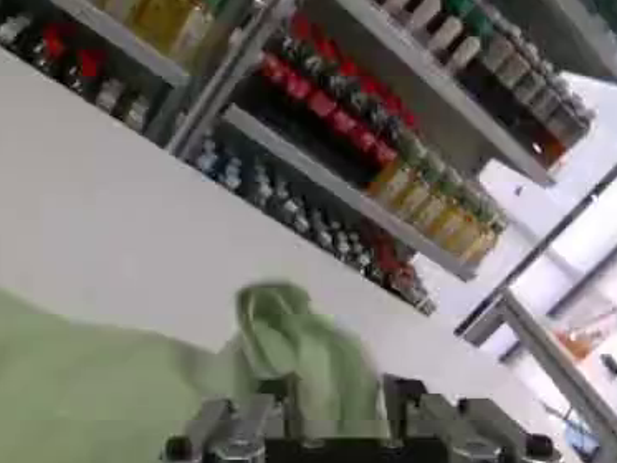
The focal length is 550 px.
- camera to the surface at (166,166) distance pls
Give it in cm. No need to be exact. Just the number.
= 53
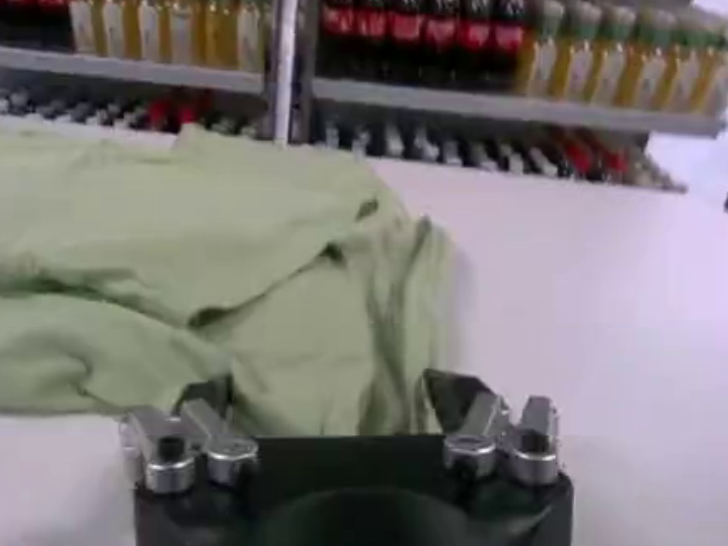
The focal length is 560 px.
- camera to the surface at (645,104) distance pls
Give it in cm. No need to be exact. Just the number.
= 124
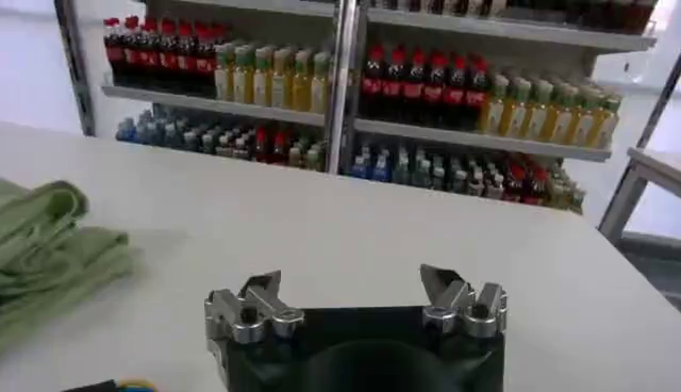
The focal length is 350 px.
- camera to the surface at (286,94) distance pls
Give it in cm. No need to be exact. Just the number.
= 129
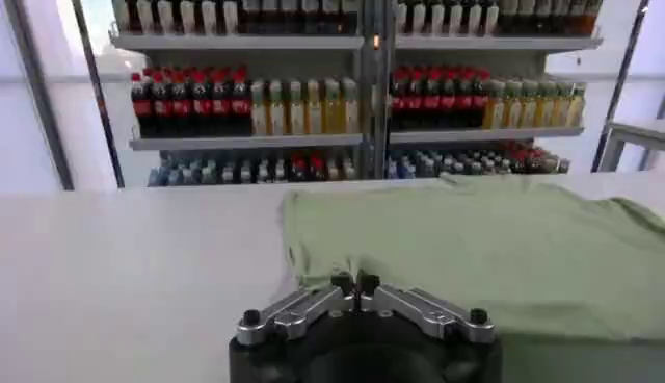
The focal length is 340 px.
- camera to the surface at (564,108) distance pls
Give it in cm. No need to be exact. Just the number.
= 147
